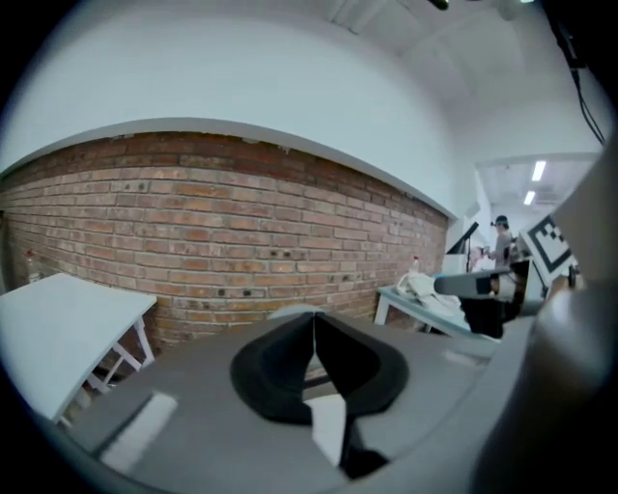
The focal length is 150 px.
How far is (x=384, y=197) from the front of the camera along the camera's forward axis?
33.64 inches

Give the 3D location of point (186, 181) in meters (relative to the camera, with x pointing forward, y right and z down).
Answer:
(0.445, -0.491, -0.245)

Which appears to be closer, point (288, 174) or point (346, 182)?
point (288, 174)

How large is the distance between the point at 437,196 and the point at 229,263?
147.6 centimetres

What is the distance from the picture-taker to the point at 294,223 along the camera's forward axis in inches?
25.17

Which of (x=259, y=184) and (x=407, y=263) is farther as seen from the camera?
(x=407, y=263)

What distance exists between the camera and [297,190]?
0.63m

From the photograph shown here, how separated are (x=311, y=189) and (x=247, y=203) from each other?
0.29 meters

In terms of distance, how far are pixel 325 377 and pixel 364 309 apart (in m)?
0.59

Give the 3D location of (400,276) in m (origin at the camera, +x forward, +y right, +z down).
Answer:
(1.018, 0.685, 0.252)

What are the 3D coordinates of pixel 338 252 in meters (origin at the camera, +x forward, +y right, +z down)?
(0.749, 0.139, 0.043)

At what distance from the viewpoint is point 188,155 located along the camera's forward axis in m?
0.43

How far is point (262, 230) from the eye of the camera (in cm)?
58.8

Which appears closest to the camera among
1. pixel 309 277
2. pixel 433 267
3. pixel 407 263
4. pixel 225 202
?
pixel 225 202

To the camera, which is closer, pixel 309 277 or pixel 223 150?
pixel 223 150

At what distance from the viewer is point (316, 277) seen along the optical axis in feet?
2.34

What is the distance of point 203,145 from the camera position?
44.5 centimetres

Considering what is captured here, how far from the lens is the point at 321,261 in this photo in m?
0.71

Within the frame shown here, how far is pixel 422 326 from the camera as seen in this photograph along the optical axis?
140.7 centimetres

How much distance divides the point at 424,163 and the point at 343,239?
0.84 m

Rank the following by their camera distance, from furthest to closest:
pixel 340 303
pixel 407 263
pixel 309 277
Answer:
pixel 407 263 → pixel 340 303 → pixel 309 277

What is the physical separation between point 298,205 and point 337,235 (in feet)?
0.82

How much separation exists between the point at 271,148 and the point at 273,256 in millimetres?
476
